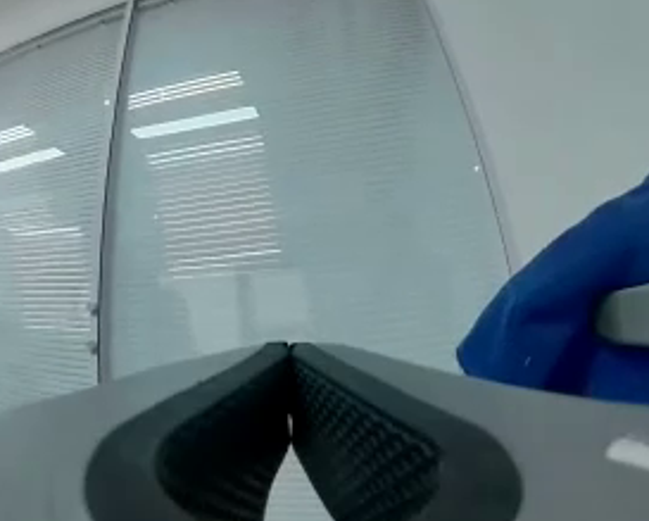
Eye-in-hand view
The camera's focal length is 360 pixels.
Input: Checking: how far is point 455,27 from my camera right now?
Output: Point 455,27 sits about 93.2 cm away.
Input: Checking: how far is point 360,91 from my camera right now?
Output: Point 360,91 sits about 95.9 cm away.
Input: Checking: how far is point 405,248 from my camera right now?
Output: Point 405,248 sits about 88.7 cm away.
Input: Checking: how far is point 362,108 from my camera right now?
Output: Point 362,108 sits about 94.8 cm away.
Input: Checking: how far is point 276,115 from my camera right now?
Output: Point 276,115 sits about 97.4 cm away.
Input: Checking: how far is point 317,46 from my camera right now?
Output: Point 317,46 sits about 99.8 cm away.
